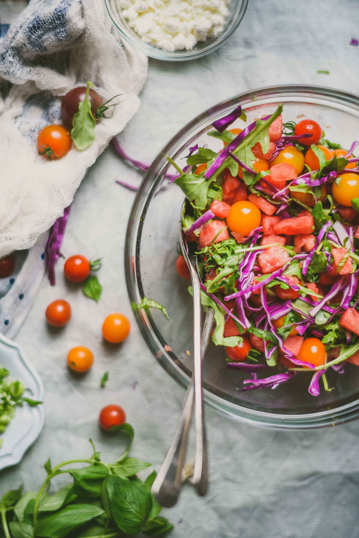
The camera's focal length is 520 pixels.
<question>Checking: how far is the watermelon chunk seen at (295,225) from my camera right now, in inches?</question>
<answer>~15.0 in</answer>
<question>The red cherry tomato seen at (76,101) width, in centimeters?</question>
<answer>~3.6 cm</answer>
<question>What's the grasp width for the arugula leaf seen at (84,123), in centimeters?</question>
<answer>~2.0 cm</answer>
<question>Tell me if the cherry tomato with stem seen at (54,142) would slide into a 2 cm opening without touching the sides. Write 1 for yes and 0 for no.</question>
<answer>0</answer>
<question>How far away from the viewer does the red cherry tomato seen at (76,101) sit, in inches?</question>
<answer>~17.6 in</answer>
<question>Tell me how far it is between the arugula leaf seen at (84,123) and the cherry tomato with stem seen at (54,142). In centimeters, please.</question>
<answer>~3.1 cm</answer>
